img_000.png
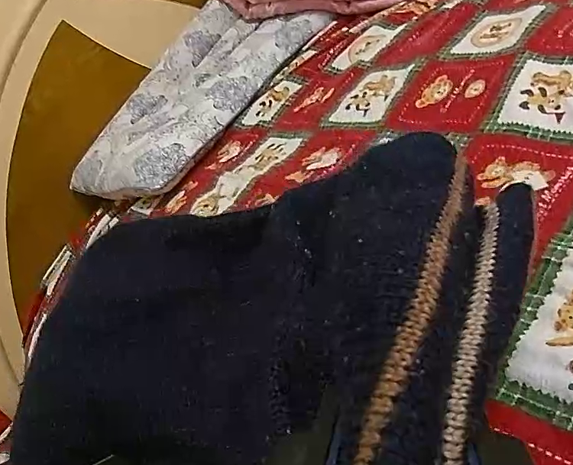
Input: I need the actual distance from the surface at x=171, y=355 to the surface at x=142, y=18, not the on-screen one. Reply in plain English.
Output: Roughly 789 mm.
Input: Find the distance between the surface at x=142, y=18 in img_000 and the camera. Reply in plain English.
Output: Around 775 mm.
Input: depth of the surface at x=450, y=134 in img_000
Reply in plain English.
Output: Maybe 313 mm.
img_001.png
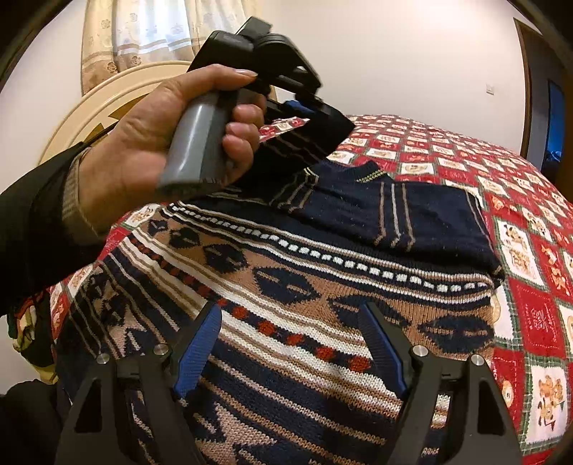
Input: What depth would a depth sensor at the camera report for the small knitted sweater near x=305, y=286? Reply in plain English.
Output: It's roughly 193 mm from the lens.
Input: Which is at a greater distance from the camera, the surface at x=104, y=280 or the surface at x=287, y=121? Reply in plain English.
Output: The surface at x=287, y=121 is further away.
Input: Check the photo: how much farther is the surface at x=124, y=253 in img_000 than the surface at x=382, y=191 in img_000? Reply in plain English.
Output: Roughly 66 mm.
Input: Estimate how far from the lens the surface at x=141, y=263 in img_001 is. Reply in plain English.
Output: The surface at x=141, y=263 in img_001 sits about 233 mm away.
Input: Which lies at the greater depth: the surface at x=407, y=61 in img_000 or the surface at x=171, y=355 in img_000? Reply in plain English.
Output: the surface at x=407, y=61 in img_000
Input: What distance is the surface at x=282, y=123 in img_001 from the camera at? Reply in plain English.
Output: Roughly 937 mm from the viewpoint.
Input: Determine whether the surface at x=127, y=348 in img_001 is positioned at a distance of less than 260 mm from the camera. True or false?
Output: true
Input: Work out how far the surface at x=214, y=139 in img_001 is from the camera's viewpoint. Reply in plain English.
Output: Its depth is about 128 mm.
